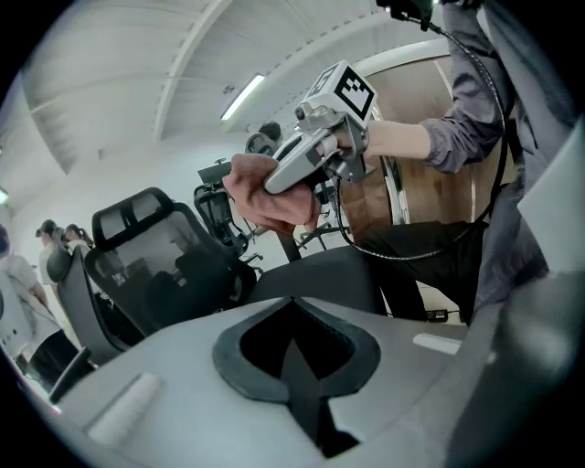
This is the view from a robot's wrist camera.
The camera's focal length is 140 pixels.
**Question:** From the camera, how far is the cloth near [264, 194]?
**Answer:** 16.5 centimetres

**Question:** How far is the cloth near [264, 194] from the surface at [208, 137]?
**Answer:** 387.3 centimetres

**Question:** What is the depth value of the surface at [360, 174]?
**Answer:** 19.7 centimetres

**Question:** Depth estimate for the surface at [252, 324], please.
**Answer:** 6.8 centimetres

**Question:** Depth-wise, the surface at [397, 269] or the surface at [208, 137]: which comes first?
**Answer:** the surface at [397, 269]

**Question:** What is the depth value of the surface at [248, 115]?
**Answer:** 295.5 centimetres

